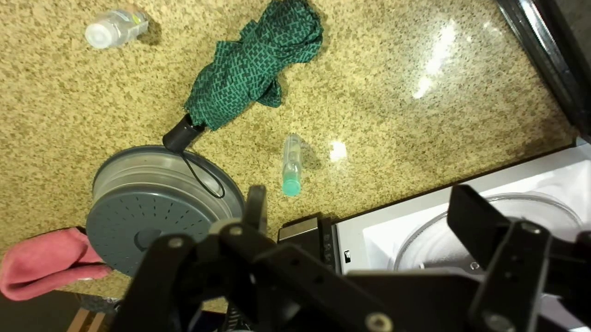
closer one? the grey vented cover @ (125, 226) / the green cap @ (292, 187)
Pretty sure it's the green cap.
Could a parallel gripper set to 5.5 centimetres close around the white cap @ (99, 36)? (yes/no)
yes
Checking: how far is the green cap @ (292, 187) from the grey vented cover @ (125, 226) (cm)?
That's roughly 27.5 centimetres.
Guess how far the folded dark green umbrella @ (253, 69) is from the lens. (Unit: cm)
That's 39.8 centimetres.
